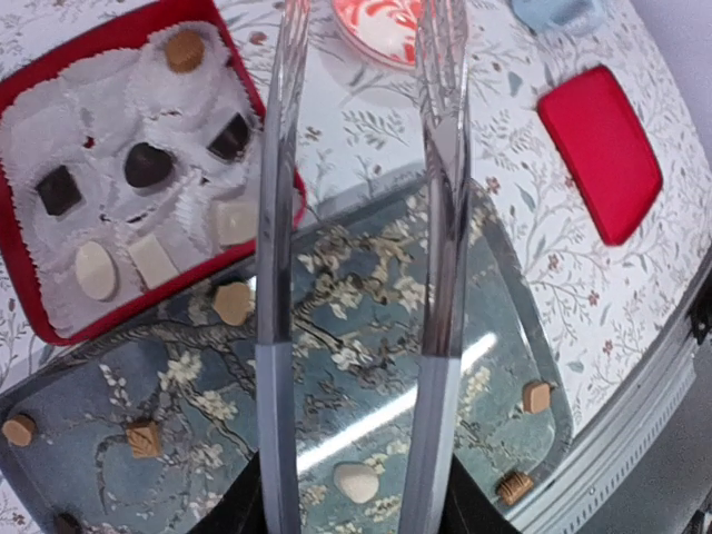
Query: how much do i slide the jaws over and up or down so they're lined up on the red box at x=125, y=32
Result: 159 mm left and 145 mm up
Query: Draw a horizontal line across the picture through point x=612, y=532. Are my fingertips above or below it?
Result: above
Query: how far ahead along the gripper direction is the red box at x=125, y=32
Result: 184 mm
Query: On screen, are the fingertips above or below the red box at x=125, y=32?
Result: below
